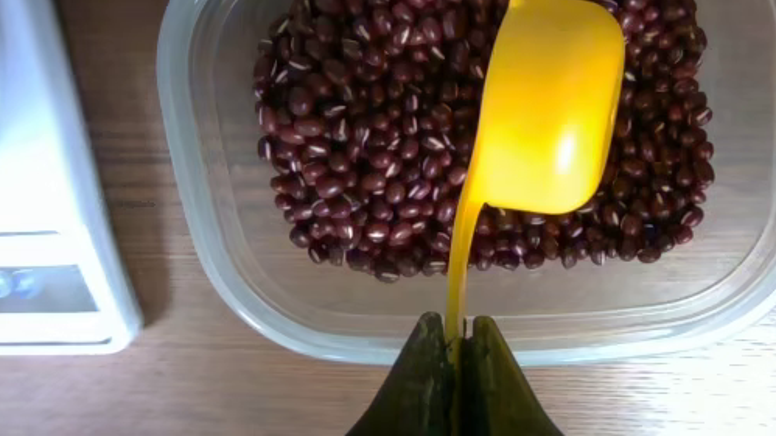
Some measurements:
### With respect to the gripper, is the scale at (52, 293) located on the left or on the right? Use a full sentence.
The lateral correction needed for the scale is to the left.

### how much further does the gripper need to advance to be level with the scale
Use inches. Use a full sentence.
Projected onto the approach axis, the distance from the fingertips to the scale comes to 3.6 inches.

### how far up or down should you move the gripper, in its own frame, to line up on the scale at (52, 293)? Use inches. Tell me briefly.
It's 2.7 inches down.

